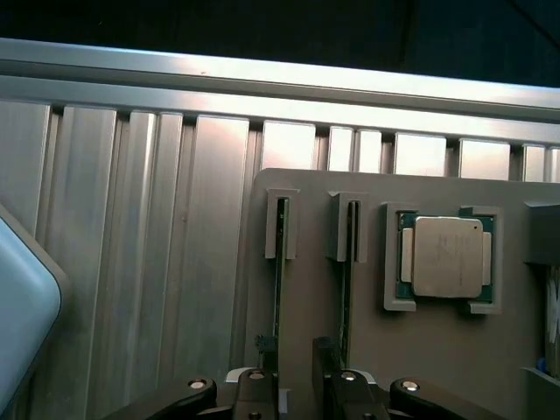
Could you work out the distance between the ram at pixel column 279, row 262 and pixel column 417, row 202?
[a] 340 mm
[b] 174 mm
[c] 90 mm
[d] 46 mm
[c]

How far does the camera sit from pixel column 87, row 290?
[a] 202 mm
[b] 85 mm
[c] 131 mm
[a]

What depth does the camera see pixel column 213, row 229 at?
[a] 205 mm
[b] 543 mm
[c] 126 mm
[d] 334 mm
[a]

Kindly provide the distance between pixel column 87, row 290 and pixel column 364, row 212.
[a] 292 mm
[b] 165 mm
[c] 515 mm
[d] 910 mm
[b]

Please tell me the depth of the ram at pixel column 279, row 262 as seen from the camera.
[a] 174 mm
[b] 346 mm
[a]

